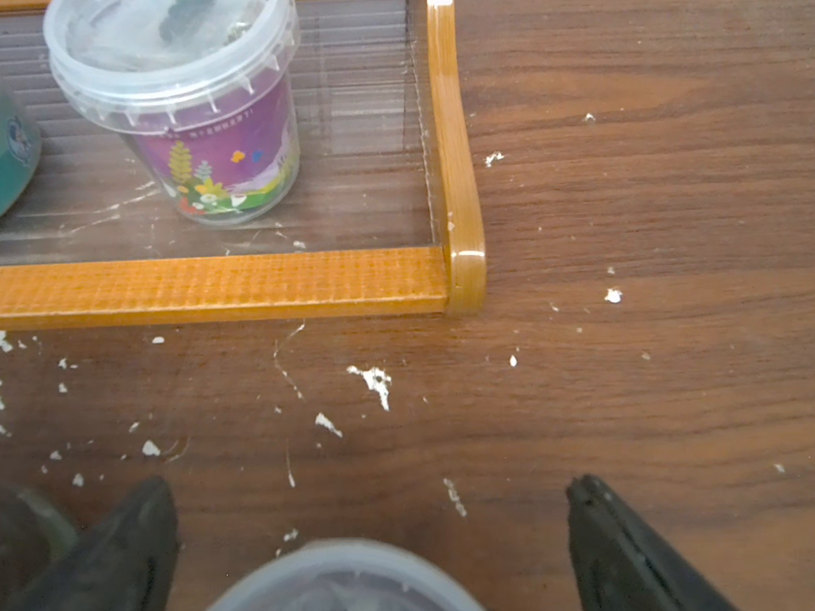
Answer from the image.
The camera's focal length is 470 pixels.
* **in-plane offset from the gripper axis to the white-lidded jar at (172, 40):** left by 0.056m; up by 0.075m
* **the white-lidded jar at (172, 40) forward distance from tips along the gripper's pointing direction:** 0.080m
